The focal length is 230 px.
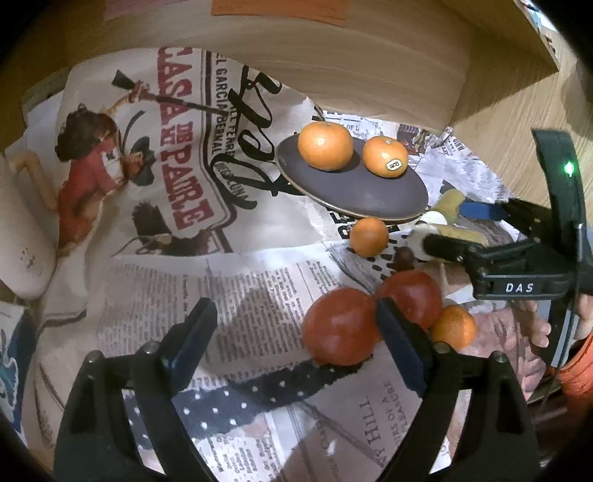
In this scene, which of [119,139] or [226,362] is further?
[119,139]

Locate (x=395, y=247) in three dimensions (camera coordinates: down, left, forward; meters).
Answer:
(0.008, -0.096, 0.207)

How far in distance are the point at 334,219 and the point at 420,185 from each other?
0.467 ft

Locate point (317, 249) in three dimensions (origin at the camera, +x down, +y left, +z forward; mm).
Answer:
(8, -18, 195)

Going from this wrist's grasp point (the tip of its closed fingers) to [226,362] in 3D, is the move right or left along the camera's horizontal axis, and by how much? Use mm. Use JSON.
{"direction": "left", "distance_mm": 41}

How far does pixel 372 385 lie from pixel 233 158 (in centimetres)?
28.0

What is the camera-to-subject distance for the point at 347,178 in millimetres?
265

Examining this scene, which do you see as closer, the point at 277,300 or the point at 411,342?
the point at 411,342

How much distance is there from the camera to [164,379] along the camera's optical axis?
0.056 m

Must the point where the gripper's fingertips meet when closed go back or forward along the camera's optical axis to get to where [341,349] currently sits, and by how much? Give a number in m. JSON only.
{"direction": "back", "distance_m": 0.020}

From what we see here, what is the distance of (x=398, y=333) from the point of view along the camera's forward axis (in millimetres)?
83

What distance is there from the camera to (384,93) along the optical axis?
343 mm

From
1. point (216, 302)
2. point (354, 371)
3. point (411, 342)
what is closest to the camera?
point (411, 342)

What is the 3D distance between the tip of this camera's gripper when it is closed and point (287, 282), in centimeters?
3.8

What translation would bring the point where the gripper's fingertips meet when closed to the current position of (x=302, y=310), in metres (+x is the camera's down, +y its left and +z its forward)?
(0.015, -0.004, 0.023)

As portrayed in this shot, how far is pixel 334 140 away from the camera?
232mm

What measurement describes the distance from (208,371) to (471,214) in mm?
274

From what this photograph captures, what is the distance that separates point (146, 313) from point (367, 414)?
0.500ft

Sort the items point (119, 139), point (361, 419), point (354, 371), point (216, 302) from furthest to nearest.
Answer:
point (119, 139), point (216, 302), point (354, 371), point (361, 419)

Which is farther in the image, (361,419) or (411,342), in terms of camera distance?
(361,419)

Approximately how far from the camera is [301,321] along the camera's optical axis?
5.81 inches

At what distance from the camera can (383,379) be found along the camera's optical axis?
12.0 cm

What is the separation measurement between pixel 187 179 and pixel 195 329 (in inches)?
7.93

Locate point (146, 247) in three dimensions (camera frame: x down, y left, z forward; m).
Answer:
(0.007, 0.125, 0.161)

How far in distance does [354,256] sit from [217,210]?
135 millimetres

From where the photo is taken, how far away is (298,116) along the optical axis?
0.309 metres

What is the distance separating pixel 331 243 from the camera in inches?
7.97
